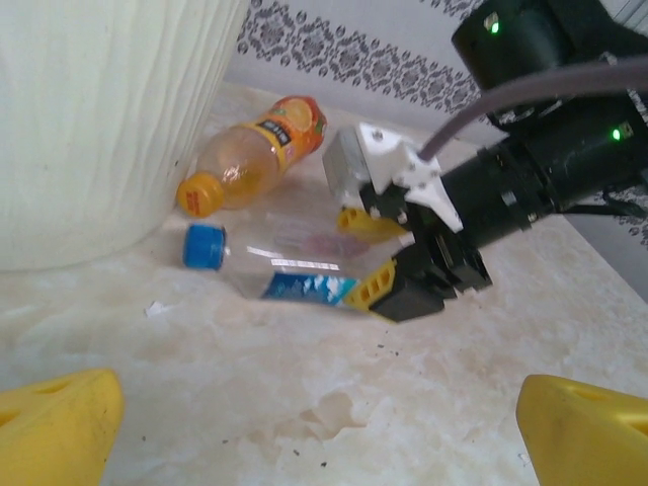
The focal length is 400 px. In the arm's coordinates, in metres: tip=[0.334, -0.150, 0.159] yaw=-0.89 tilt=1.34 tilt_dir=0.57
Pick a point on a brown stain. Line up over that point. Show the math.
Brown stain: pixel (324, 419)
Spot straight below the gripper: below the image
Gap right in the image ≈ 0.070 m
Gap up in the image ≈ 0.069 m
Image right, in the arm's axes = (cos(yaw), sin(yaw)) = (cos(-0.89), sin(-0.89)) = (0.629, -0.777)
Image up, in the arm's axes = (-sin(yaw), cos(yaw)) = (0.777, 0.629)
Move = gap right × image right + gap up × image up = 0.070 × (0.629, -0.777) + 0.069 × (0.777, 0.629) = (0.098, -0.011) m
Goal = tip + move = (0.334, -0.150) + (0.098, -0.011) = (0.432, -0.161) m
Length of the move = √(0.098² + (-0.011)²) = 0.099 m
Lined up to begin with (within 0.02 m)? 0.099 ≥ 0.02, so no
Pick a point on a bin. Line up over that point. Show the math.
Bin: pixel (92, 122)
Spot straight below the gripper: below the image
Gap right in the image ≈ -0.100 m
Gap up in the image ≈ 0.123 m
Image right, in the arm's axes = (cos(yaw), sin(yaw)) = (cos(-0.89), sin(-0.89)) = (0.629, -0.777)
Image up, in the arm's axes = (-sin(yaw), cos(yaw)) = (0.777, 0.629)
Move = gap right × image right + gap up × image up = -0.100 × (0.629, -0.777) + 0.123 × (0.777, 0.629) = (0.033, 0.155) m
Goal = tip + move = (0.334, -0.150) + (0.033, 0.155) = (0.367, 0.005) m
Length of the move = √(0.033² + 0.155²) = 0.158 m
Lined up to begin with (within 0.02 m)? 0.158 ≥ 0.02, so no
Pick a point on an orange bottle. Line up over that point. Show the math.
Orange bottle: pixel (254, 156)
Spot straight below the gripper: below the image
Gap right in the image ≈ -0.019 m
Gap up in the image ≈ 0.246 m
Image right, in the arm's axes = (cos(yaw), sin(yaw)) = (cos(-0.89), sin(-0.89)) = (0.629, -0.777)
Image up, in the arm's axes = (-sin(yaw), cos(yaw)) = (0.777, 0.629)
Move = gap right × image right + gap up × image up = -0.019 × (0.629, -0.777) + 0.246 × (0.777, 0.629) = (0.179, 0.169) m
Goal = tip + move = (0.334, -0.150) + (0.179, 0.169) = (0.513, 0.019) m
Length of the move = √(0.179² + 0.169²) = 0.246 m
Lined up to begin with (within 0.02 m)? 0.246 ≥ 0.02, so no
